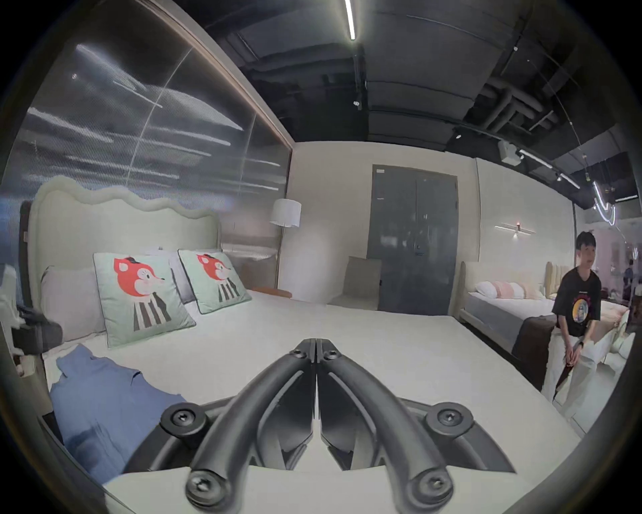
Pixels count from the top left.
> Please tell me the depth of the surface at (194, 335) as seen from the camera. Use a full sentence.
The surface at (194, 335) sits 62.2 centimeters from the camera.
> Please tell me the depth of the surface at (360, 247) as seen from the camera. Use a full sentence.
The surface at (360, 247) sits 279.4 centimeters from the camera.
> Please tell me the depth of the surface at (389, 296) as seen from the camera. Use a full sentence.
The surface at (389, 296) sits 272.2 centimeters from the camera.
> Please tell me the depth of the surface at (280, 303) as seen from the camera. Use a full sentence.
The surface at (280, 303) sits 124.5 centimeters from the camera.
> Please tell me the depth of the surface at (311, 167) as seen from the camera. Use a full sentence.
The surface at (311, 167) sits 293.9 centimeters from the camera.
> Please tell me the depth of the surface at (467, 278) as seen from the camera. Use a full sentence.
The surface at (467, 278) sits 223.5 centimeters from the camera.
